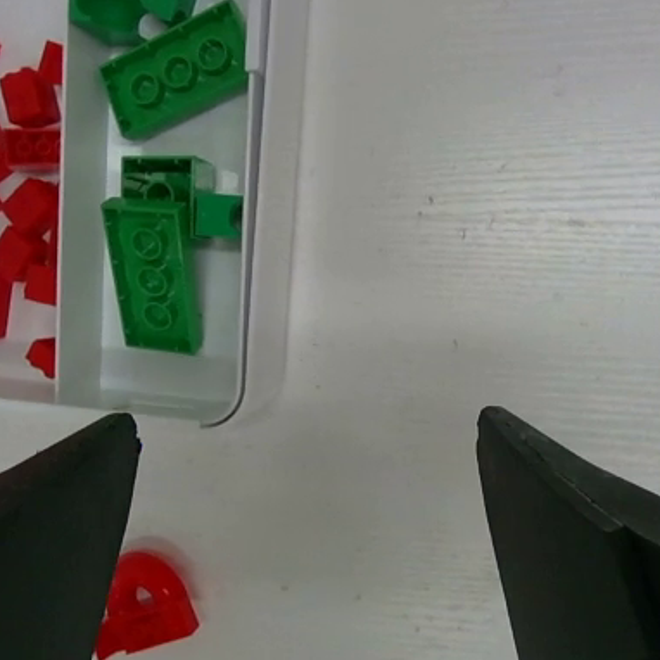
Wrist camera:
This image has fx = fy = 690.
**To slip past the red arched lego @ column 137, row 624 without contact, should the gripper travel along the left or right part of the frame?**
Right

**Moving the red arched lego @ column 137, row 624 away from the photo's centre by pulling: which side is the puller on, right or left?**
Left

